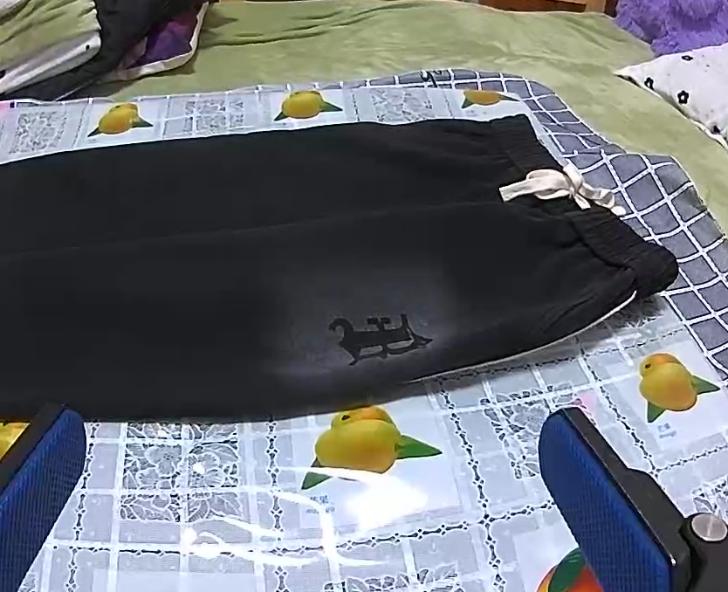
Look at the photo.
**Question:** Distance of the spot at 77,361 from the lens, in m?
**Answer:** 0.349m from the camera.

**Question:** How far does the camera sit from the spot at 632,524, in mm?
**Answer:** The spot at 632,524 sits about 78mm away.

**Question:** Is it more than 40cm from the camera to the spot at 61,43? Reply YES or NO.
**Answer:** YES.

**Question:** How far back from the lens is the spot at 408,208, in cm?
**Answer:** The depth is 46.5cm.

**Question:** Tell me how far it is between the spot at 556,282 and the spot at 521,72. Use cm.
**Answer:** I get 58.1cm.

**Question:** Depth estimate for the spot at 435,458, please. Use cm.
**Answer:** Depth: 33.0cm.

